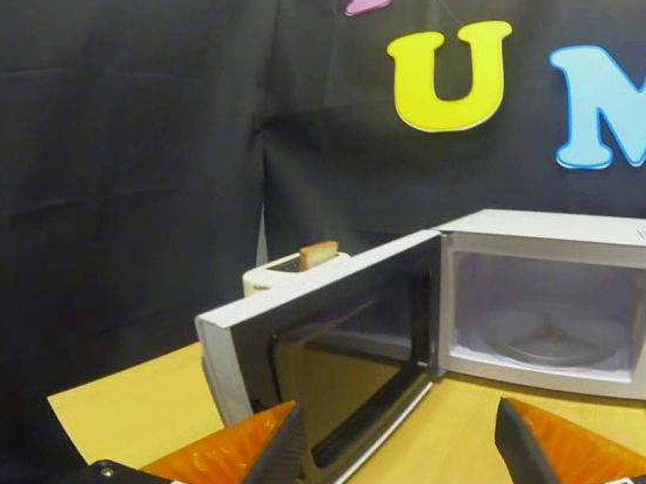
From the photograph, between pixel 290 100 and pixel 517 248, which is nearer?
pixel 517 248

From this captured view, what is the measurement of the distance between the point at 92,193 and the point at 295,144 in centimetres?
57.0

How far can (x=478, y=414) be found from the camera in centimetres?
38.9

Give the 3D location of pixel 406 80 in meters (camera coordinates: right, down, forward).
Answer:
(0.181, -0.445, 0.823)

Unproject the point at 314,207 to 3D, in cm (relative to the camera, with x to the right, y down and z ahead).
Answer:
(-2.4, -10.7, 103.9)

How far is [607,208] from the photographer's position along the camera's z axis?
568 mm

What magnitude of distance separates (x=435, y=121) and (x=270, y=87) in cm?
55.9

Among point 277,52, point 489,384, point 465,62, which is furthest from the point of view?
point 277,52

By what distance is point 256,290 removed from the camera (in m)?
0.581

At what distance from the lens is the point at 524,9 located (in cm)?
60.0

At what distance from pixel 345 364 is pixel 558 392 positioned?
31.8 cm

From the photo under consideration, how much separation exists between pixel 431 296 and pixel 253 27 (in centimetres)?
106.6

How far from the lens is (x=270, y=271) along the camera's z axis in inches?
23.86

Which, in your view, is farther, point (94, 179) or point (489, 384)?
point (94, 179)

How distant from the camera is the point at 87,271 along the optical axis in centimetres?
78.3

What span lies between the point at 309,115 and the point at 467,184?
0.501m

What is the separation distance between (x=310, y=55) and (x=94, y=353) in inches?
42.58

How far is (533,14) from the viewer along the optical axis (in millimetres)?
588

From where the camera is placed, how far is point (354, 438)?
0.312 m

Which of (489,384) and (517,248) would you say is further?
(489,384)

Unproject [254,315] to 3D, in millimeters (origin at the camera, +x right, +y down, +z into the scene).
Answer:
(-40, 47, 213)

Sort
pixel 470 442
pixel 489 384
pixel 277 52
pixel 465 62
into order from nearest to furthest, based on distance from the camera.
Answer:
pixel 470 442 → pixel 489 384 → pixel 465 62 → pixel 277 52

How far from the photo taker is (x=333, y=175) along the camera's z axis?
3.242 feet
